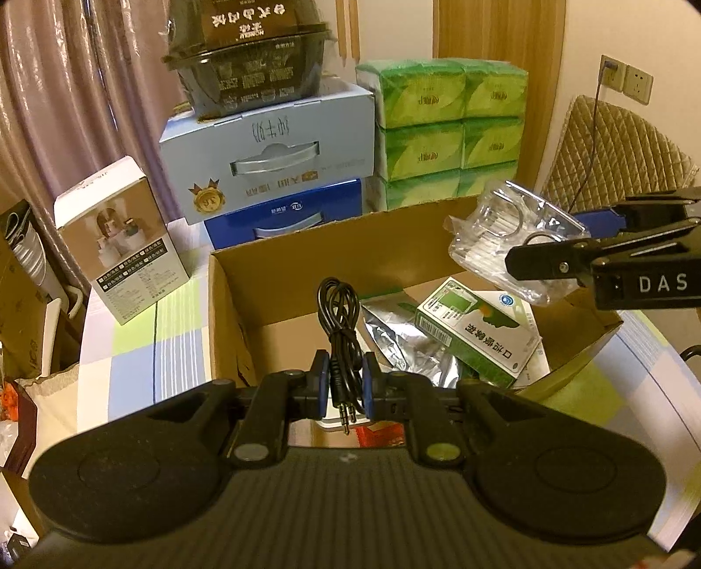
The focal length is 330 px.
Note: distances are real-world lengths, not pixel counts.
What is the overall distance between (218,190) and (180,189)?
0.052 meters

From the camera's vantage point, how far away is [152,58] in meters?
0.819

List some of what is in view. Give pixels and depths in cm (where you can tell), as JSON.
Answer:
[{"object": "container", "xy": [513, 244]}, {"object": "checked tablecloth", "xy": [145, 350], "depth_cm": 36.9}, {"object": "open cardboard box", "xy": [227, 306]}]

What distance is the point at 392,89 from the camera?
37.5 centimetres

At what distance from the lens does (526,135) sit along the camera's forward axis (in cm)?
87.7

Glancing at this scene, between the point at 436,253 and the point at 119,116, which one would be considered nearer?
the point at 436,253

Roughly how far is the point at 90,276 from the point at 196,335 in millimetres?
170

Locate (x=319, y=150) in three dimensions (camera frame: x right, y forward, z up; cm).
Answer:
(-4.7, 41.7, 17.7)

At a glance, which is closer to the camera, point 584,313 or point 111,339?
point 584,313

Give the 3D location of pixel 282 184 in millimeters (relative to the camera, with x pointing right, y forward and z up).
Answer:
(-99, 435, 134)

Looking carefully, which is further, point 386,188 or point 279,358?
point 386,188

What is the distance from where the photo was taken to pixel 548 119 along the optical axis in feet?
2.860

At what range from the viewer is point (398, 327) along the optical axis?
0.340 meters

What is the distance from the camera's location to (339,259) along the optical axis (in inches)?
14.37

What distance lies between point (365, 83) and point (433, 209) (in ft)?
0.741

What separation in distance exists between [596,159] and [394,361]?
35.04 inches

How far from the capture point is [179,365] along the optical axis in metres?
0.357

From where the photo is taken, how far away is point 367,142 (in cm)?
43.5
